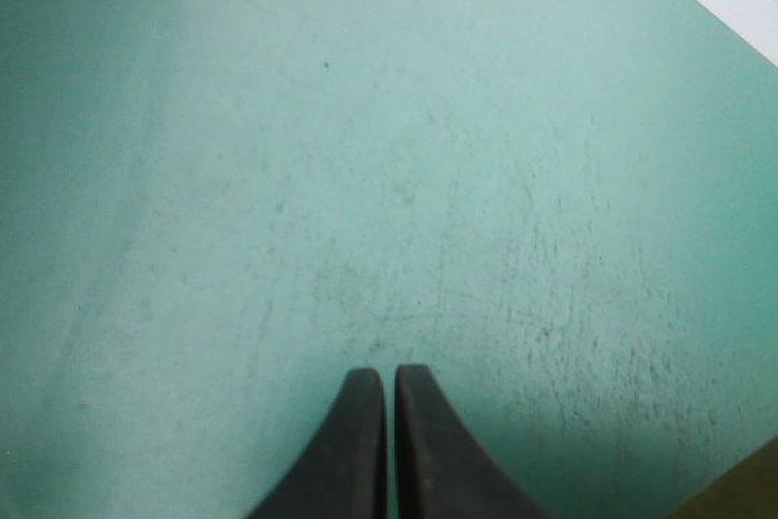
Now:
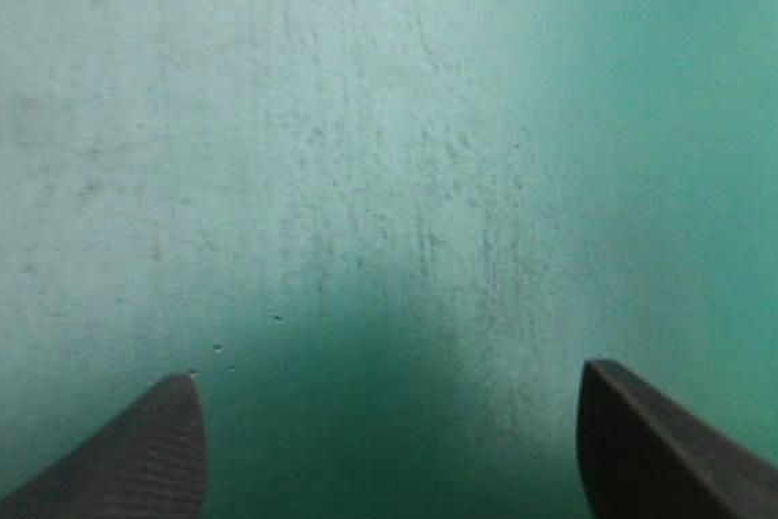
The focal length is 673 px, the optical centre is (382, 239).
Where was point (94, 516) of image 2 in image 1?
on the gripper
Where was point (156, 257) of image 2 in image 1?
hidden
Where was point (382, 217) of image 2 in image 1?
[588, 422]
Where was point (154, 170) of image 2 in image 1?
[422, 340]
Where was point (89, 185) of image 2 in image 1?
[377, 343]
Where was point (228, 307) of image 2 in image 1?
hidden
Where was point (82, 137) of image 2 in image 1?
[379, 304]
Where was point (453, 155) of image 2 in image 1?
[655, 376]
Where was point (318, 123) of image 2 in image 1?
[547, 325]
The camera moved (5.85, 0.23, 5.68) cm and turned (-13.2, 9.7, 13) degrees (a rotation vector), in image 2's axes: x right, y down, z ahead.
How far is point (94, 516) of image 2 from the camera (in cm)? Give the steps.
Match in image 1: it moves with the camera, so can't triangulate
Estimated depth ≈ 7.9 cm
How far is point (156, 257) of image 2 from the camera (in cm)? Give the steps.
Match in image 1: hidden, so can't triangulate
Estimated depth ≈ 27.0 cm
